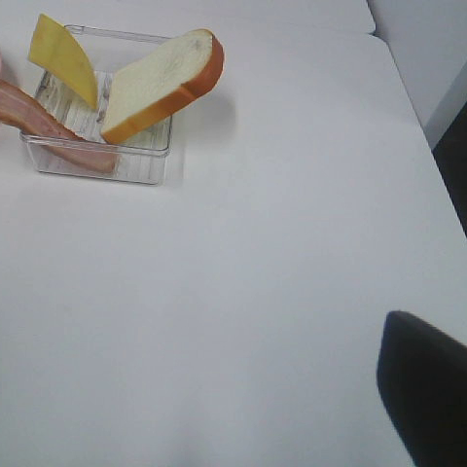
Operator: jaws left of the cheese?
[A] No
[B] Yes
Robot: A
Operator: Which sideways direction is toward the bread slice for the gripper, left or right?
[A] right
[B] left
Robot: B
